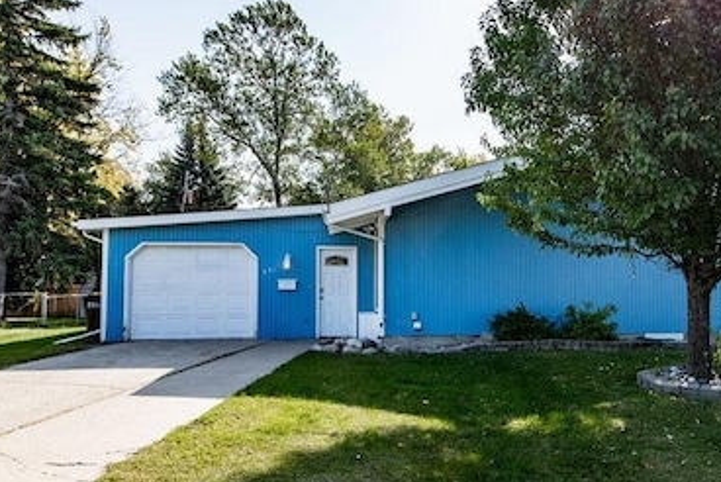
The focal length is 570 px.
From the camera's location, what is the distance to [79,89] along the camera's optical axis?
20462 mm

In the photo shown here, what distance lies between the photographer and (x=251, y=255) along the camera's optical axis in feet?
39.6

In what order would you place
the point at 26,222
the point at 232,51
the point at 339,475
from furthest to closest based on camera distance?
the point at 232,51 → the point at 26,222 → the point at 339,475

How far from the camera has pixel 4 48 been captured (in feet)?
64.8

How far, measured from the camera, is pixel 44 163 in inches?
781

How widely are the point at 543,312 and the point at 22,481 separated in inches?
351

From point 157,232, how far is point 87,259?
32.2 feet

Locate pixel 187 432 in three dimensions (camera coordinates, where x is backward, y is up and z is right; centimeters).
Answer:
(-486, -158, -140)

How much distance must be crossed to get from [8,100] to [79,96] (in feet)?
6.59

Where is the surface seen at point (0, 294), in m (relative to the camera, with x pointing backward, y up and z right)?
(-19.37, -1.74, -11.22)

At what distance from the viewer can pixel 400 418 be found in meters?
5.33

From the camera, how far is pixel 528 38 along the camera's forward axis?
7426 millimetres

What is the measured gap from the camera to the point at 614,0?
5428 mm

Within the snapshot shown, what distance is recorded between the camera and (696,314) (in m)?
6.30

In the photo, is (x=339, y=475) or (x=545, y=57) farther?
(x=545, y=57)

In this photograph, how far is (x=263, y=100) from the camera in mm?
26997

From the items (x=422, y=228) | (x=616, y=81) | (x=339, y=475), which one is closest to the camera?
(x=339, y=475)

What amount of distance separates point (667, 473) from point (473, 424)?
174 cm

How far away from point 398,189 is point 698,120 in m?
5.71

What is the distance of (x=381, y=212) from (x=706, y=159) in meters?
6.07

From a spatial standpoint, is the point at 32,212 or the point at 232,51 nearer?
the point at 32,212

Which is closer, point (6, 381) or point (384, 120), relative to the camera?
point (6, 381)

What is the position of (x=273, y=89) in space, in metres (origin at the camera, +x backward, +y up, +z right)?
(-26.92, 6.87, -3.81)
